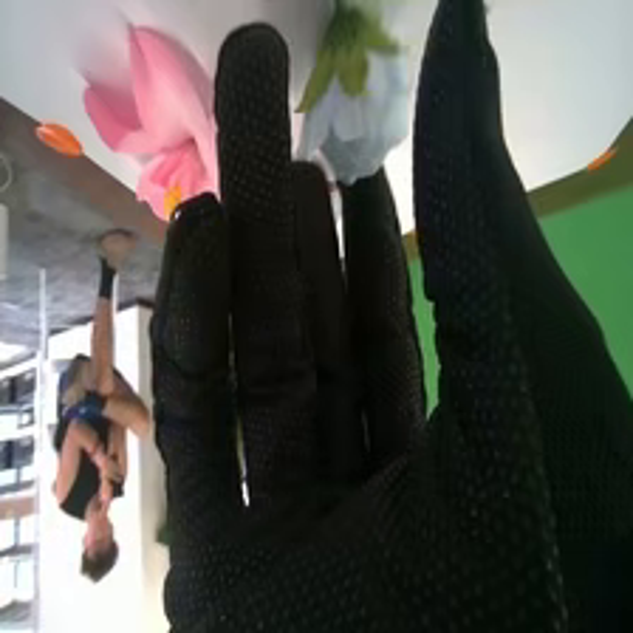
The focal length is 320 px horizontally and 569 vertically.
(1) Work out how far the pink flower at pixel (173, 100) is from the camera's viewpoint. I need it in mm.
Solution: I'd estimate 132 millimeters.
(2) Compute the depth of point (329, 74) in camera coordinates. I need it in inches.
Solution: About 4.5 inches from the camera.
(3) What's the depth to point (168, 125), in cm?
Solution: 13.8 centimeters or so.
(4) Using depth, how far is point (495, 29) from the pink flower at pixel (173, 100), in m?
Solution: Roughly 0.141 meters.
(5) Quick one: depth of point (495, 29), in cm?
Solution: 14.1 centimeters, roughly.
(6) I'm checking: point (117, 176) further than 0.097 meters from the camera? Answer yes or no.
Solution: yes
